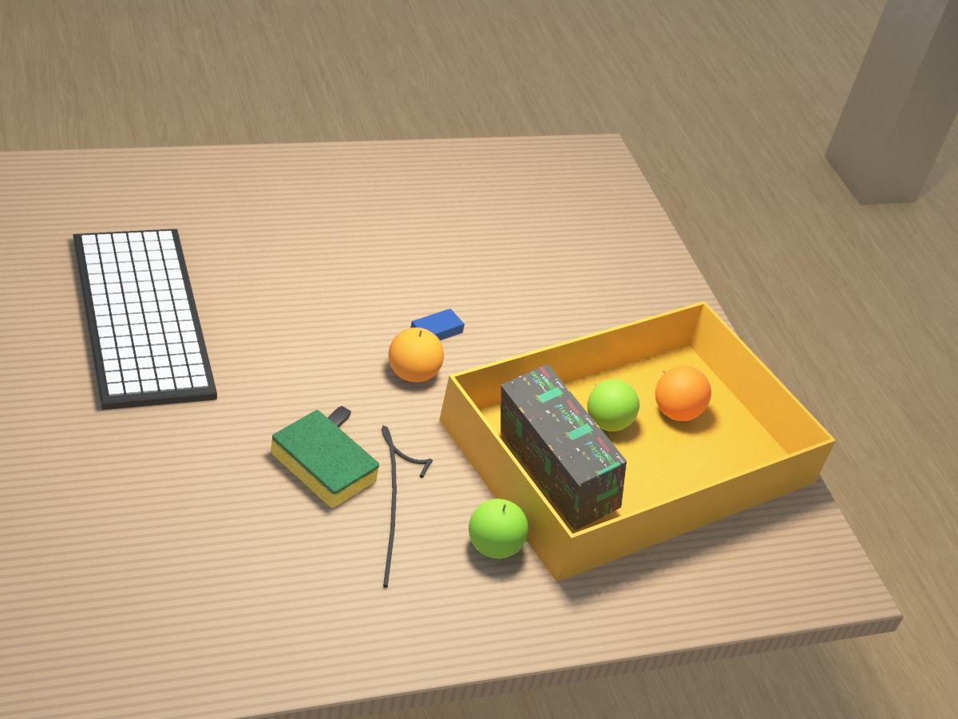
Q: I'm trying to tell which is farther from the camera, point (231, 647) or the keyboard at (142, 319).
A: The keyboard at (142, 319)
Q: Where along the depth axis is point (637, 495), counting from the camera (cm)?
A: 170 centimeters
Q: How far is the box at (562, 446) from me, looking through this camera (cm)?
A: 161 centimeters
